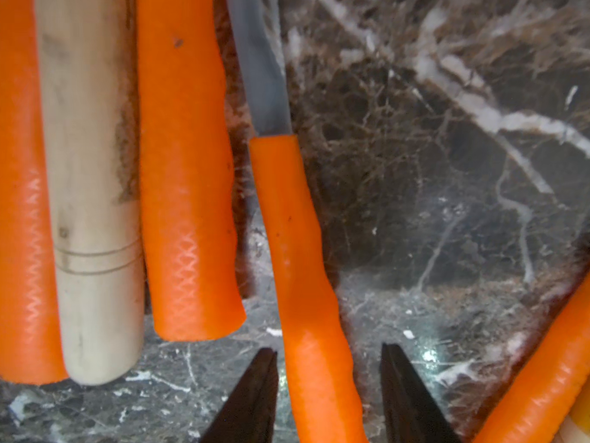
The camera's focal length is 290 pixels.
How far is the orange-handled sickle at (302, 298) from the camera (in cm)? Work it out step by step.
Physical size ≈ 2.0 cm
Endpoints: (278, 304), (333, 291)
Apparent size = sqrt((333 - 278)^2 + (304 - 291)^2) = 57 px
Depth = focal length * physical size / apparent size = 290 * 2.0 / 57 = 10.2 cm
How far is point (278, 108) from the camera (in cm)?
8.8
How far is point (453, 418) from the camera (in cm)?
14.2
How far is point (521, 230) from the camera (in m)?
0.105
